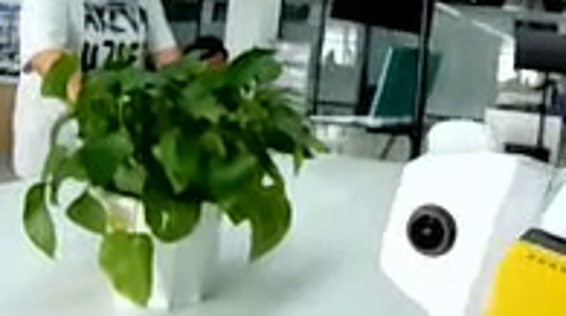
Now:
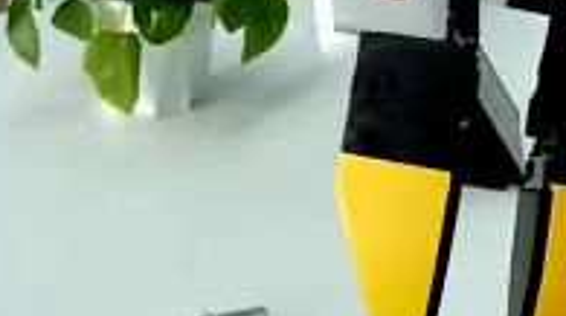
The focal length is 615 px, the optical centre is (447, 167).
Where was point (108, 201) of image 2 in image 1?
out of view
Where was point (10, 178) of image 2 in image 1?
out of view
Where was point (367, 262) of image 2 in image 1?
out of view
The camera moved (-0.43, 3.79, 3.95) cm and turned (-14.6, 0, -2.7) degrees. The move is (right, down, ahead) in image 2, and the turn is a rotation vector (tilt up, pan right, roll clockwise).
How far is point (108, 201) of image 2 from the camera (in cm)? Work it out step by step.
In image 1: out of view, so can't triangulate
Depth by eye ≈ 45.4 cm
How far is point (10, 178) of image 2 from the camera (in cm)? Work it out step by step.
In image 1: out of view, so can't triangulate
Depth by eye ≈ 45.2 cm
